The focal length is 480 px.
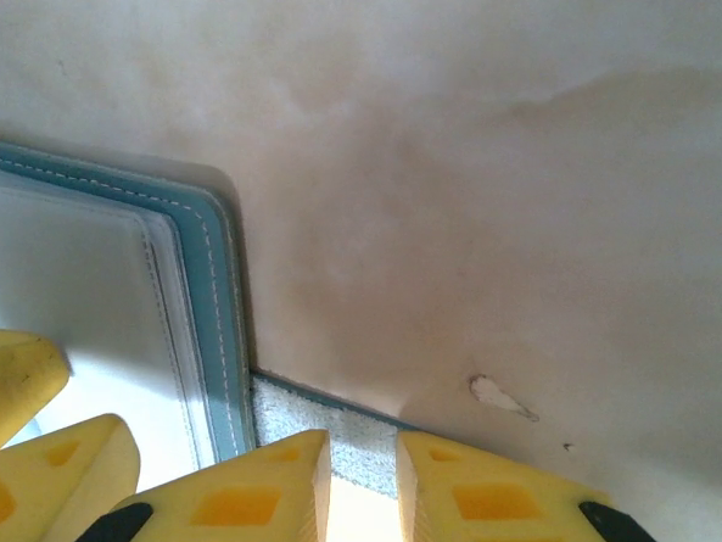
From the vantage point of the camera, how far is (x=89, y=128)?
0.290ft

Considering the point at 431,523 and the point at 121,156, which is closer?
the point at 431,523

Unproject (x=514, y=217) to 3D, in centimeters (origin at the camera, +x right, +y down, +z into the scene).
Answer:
(2.0, -0.7, 6.2)

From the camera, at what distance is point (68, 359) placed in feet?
0.39

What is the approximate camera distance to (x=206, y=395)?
10.3 centimetres

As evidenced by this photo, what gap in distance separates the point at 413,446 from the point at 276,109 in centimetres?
5.8

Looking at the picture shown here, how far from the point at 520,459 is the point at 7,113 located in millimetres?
119

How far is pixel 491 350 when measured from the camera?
0.07 metres

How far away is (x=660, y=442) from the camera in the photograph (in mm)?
69

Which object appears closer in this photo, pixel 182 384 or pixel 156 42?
pixel 156 42

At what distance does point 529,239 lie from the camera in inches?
2.48

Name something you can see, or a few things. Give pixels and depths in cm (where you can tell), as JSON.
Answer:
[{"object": "strap", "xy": [328, 424]}, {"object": "holder", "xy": [212, 290], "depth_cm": 8.8}]

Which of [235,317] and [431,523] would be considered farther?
[235,317]

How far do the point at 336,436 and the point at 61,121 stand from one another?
0.08m

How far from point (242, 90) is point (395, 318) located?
42mm

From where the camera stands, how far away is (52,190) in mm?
91

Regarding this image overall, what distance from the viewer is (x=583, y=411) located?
7.2 cm

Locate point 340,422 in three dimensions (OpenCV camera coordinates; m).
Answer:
(-0.004, 0.030, 0.096)
